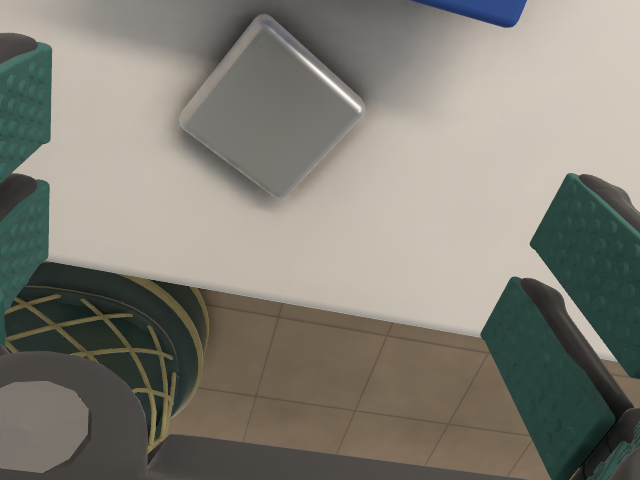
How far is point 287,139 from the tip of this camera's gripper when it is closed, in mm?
77

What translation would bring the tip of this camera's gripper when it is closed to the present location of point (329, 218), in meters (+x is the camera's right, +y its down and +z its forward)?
(0.008, -0.003, 0.103)

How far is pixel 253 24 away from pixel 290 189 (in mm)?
61

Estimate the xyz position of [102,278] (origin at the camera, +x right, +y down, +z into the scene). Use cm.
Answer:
(-45.1, 8.0, 114.0)

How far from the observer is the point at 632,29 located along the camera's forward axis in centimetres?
19.7

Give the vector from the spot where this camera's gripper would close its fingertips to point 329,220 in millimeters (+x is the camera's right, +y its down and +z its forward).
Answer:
(8, -2, 103)

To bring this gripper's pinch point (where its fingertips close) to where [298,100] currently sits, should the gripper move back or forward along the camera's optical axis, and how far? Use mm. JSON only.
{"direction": "forward", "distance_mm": 63}

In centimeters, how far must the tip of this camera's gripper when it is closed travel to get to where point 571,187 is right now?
6.1

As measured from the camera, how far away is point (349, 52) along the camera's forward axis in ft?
0.643

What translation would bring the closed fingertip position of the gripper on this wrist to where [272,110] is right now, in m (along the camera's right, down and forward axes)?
(-0.013, -0.039, 0.065)

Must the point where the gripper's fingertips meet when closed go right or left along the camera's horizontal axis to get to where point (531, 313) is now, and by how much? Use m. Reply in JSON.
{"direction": "right", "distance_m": 0.054}

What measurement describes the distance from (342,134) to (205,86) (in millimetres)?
51

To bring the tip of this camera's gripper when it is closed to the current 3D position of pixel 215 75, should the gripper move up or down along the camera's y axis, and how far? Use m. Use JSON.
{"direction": "up", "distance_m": 0.050}

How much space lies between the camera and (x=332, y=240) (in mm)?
237

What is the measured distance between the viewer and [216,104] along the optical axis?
191 millimetres

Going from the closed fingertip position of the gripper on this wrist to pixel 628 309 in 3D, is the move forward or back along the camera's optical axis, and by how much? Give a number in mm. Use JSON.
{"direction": "back", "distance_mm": 28}

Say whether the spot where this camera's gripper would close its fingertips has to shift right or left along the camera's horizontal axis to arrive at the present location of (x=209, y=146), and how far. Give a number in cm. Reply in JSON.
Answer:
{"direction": "left", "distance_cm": 3.6}

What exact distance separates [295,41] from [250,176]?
0.051 metres

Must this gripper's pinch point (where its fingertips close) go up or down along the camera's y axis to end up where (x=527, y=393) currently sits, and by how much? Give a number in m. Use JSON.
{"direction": "down", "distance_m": 0.041}

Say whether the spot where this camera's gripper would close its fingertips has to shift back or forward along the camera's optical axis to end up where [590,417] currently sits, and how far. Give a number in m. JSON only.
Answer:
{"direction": "back", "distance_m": 0.023}
